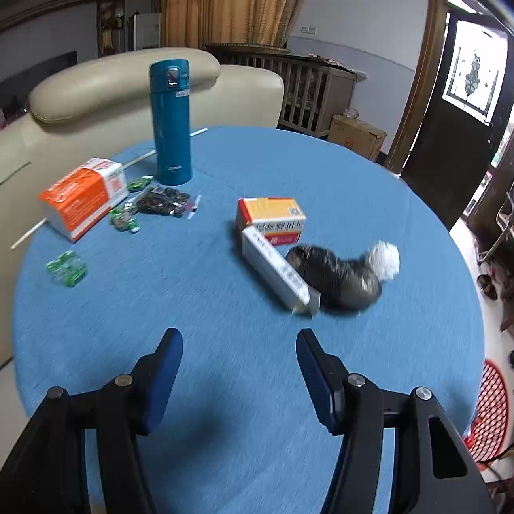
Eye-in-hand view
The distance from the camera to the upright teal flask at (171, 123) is 315 mm.
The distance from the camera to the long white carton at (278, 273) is 247 mm.
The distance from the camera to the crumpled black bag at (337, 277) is 250 mm.
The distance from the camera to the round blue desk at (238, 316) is 260 mm.
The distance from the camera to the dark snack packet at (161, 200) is 350 mm.
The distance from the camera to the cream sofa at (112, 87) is 357 mm.
